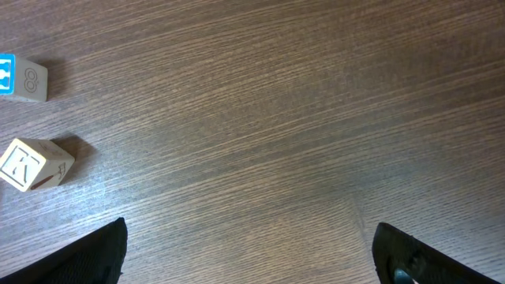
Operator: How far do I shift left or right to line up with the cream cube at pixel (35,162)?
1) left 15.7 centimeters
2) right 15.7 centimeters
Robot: 1) left 15.7 centimeters
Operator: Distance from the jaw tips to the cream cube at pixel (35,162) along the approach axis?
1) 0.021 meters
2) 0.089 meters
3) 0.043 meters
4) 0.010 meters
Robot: 2) 0.089 meters
